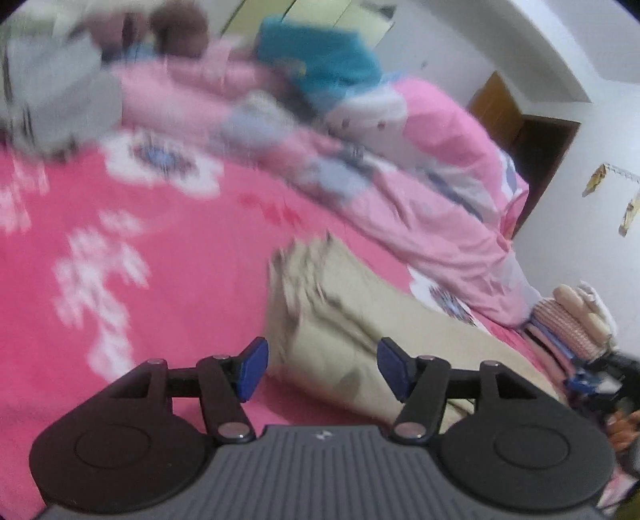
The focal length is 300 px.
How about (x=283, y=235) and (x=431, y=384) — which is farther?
(x=283, y=235)

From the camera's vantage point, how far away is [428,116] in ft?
2.283

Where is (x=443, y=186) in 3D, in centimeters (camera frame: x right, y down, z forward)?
(33.3, -24.2, 75.5)

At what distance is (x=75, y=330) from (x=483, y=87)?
2853 millimetres

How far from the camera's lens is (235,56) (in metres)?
0.688

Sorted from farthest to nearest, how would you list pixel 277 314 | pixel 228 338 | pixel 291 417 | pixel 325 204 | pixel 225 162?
pixel 325 204 > pixel 225 162 > pixel 277 314 > pixel 228 338 > pixel 291 417

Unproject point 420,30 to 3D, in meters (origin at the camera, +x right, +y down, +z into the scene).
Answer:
(0.842, -2.084, 1.821)

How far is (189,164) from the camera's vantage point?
442 millimetres

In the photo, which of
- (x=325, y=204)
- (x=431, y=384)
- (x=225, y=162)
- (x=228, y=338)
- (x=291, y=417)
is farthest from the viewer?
(x=325, y=204)

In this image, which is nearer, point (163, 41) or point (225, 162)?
point (225, 162)

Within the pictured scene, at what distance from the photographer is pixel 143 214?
0.847ft

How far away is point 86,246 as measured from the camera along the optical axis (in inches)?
6.93

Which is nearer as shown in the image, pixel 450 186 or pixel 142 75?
pixel 142 75

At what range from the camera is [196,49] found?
0.669m

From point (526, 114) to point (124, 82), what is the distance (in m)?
3.158

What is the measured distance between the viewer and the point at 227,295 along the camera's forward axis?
24.0cm

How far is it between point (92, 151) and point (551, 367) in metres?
1.097

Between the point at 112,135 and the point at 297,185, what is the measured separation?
1.336 feet

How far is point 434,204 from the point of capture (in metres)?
0.723

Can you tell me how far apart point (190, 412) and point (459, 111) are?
0.931 m

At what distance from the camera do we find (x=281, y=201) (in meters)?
0.536

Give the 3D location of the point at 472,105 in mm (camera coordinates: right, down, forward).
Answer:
(1285, -1447, 2032)

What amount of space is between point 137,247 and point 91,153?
0.225 metres
